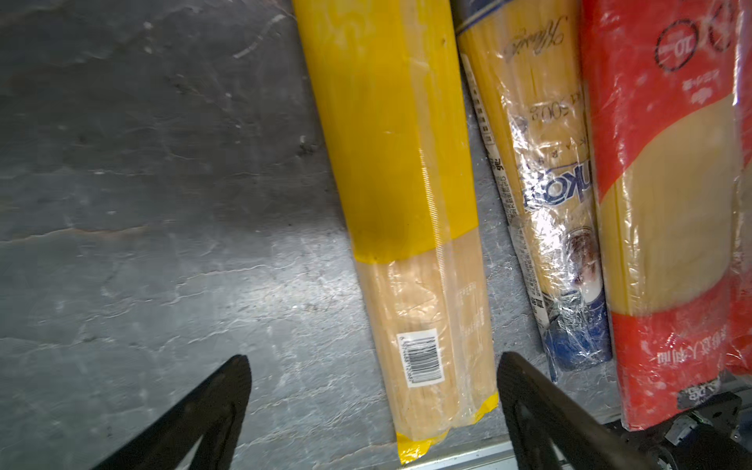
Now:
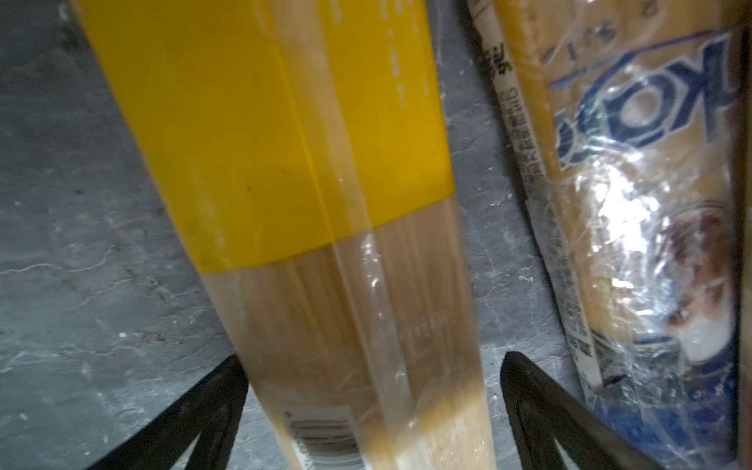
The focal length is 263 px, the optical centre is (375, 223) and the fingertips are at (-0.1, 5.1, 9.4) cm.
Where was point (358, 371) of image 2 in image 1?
[442, 311]
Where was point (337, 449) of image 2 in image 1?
[426, 355]
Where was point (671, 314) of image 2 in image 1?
[575, 278]
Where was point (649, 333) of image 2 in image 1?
[567, 289]
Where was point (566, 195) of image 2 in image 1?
[528, 224]
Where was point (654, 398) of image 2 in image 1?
[572, 325]
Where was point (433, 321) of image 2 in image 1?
[470, 287]
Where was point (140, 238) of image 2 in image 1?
[315, 249]
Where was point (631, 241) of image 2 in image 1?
[556, 244]
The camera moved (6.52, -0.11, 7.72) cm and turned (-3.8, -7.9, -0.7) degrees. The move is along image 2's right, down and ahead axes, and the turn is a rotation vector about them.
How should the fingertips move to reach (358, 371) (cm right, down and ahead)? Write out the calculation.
In image 1: (442, 311)
Lens distortion: small
With the camera's turn undone = (442, 311) rotated by (3.8, 7.9, 0.7) degrees = (479, 297)
Shift in x = 479 − 358 = 121 px
Pixels from centre = 479 − 375 = 104 px
Depth = (focal length × move right − pixels from centre × move ahead) / shift = (263 × 6.52 − 104 × 7.72) / 121 = (1714.76 − 802.88) / 121 = 911.88 / 121 = 7.5 cm
Right of the camera ≈ -0.5 cm
Down from the camera ≈ 3.9 cm
Offset = (right, down, depth) − fingertips = (-0.5, 3.9, 7.5) − (-0.1, 5.1, 9.4) = (-0.4, -1.2, -1.9) cm
Is that point where the fingertips would close? no
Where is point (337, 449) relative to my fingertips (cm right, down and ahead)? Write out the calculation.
In image 1: (426, 355)
Lens distortion: small
With the camera's turn undone = (426, 355) rotated by (3.8, 7.9, 0.7) degrees = (461, 339)
Shift in x = 461 − 337 = 124 px
Pixels from centre = 461 − 375 = 86 px
Depth = (focal length × move right − pixels from centre × move ahead) / shift = (263 × 6.52 − 86 × 7.72) / 124 = (1714.76 − 663.92) / 124 = 1050.84 / 124 = 8.5 cm
Right of the camera ≈ -1.2 cm
Down from the camera ≈ 6.8 cm
Offset = (right, down, depth) − fingertips = (-1.2, 6.8, 8.5) − (-0.1, 5.1, 9.4) = (-1.1, 1.7, -0.9) cm
Is that point where the fingertips would close? maybe
